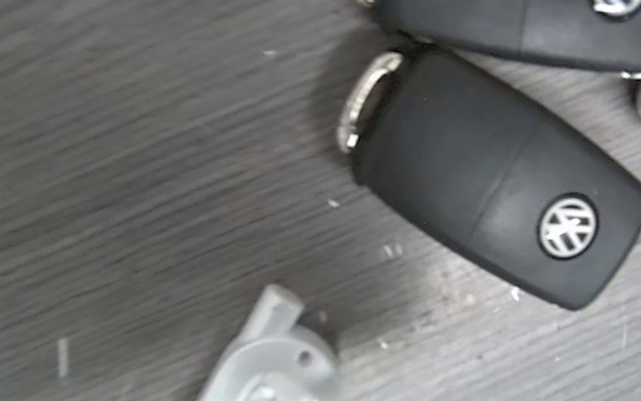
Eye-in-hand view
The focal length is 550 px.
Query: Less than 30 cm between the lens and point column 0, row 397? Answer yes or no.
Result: yes
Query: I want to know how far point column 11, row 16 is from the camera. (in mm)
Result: 110 mm
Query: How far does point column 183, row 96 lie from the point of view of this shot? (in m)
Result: 0.116 m
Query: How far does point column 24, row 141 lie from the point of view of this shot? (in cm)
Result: 11.5 cm
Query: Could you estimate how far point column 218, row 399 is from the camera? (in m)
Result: 0.121 m
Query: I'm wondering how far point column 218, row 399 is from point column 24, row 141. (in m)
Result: 0.065 m
